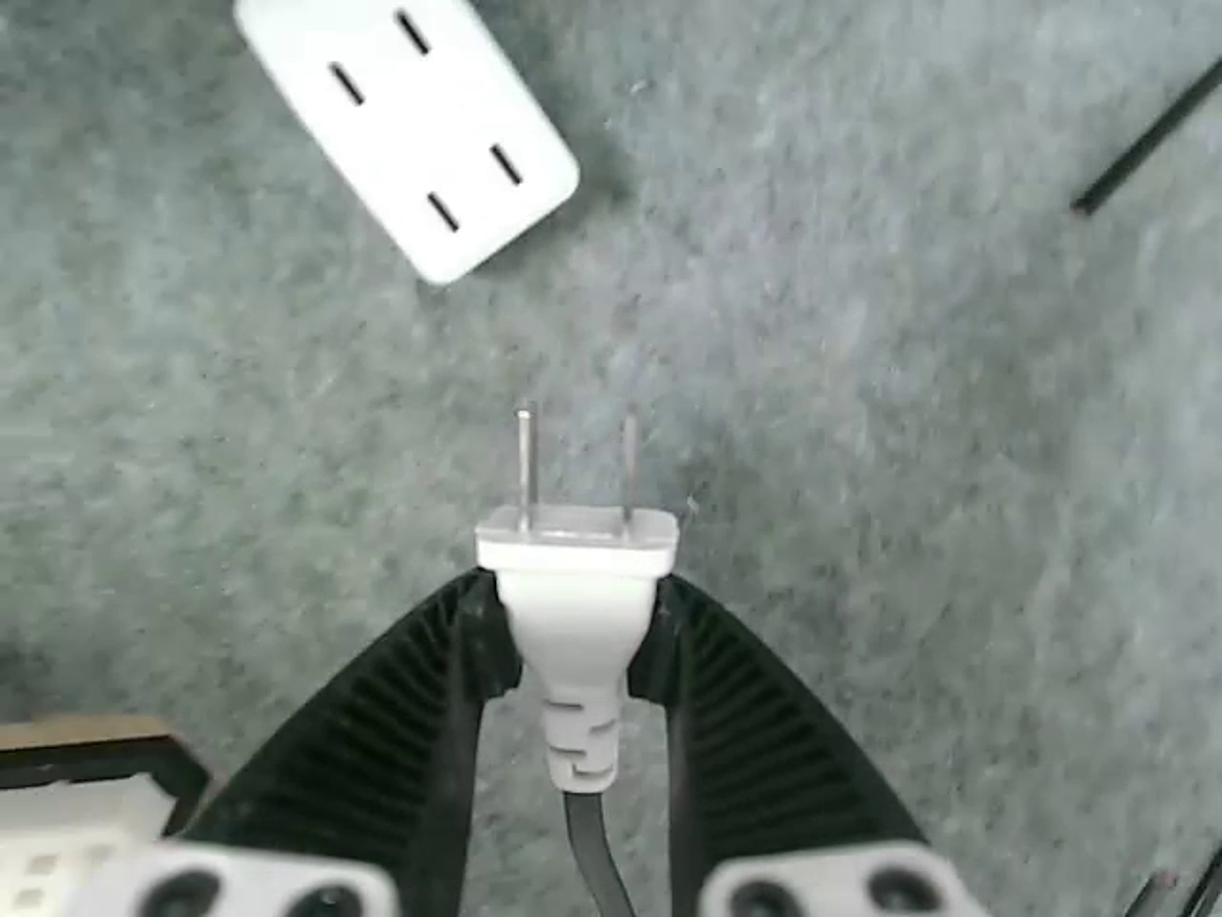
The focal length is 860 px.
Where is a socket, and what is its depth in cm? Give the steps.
Pixel: (405, 125)
Edge pixels: (327, 154), (493, 39)
Size in the image = sqrt((493 - 327)**2 + (154 - 39)**2) = 202 px
Real size ~ 2.9 cm
Depth = focal length * real size / size in the image = 860 * 2.9 / 202 = 12.3 cm
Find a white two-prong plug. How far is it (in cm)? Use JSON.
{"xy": [573, 553], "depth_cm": 11.3}
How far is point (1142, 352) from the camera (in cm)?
16.5
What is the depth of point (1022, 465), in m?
0.17
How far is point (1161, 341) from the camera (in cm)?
16.4
